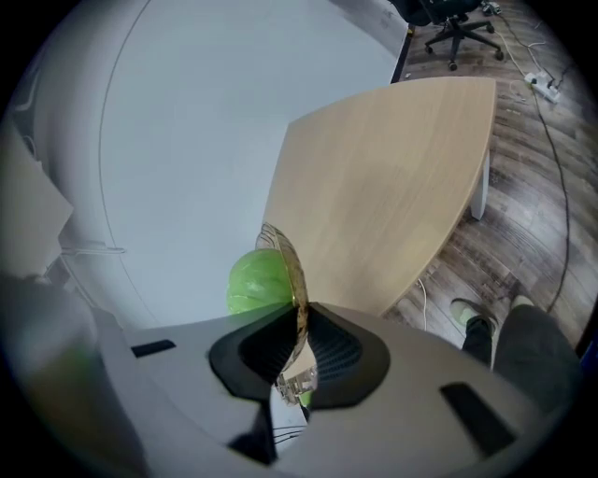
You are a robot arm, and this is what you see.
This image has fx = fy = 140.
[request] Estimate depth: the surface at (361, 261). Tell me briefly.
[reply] That's 24.0 centimeters.
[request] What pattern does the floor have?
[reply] The floor has a wood-plank pattern with visible grain.
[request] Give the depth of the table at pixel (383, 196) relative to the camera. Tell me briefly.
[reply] Roughly 20.7 centimeters.
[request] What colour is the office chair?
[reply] The office chair is black.
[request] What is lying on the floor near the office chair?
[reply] A white power strip with cables is lying on the floor near the chair.
